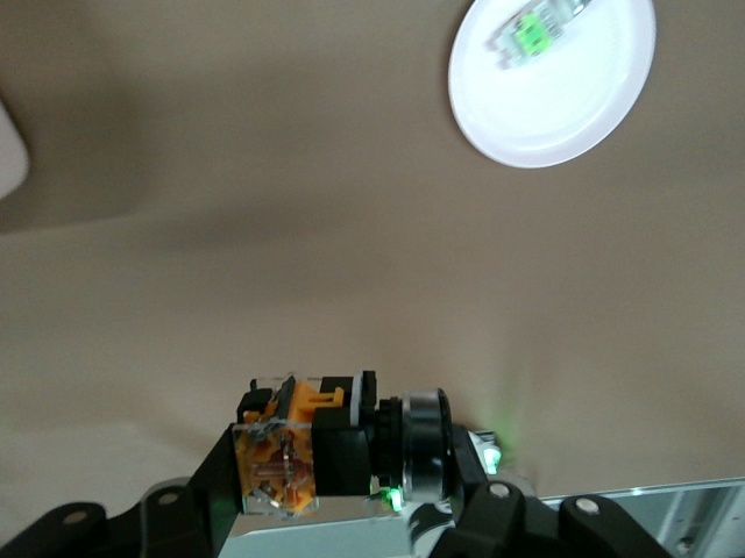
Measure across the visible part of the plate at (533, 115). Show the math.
Physical size ≈ 18.5 cm
Edges: (448, 84), (644, 84)
Size in the image = 644 - 448 = 196 px
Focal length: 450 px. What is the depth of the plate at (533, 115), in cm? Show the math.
Distance from the camera = focal length × physical size / size in the image = 450 × 18.5 / 196 = 42.5 cm
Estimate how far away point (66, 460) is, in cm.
69.8
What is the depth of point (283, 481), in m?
0.137
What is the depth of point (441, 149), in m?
0.461
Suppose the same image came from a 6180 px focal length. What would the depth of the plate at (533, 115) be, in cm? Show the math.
Distance from the camera = focal length × physical size / size in the image = 6180 × 18.5 / 196 = 583.3 cm
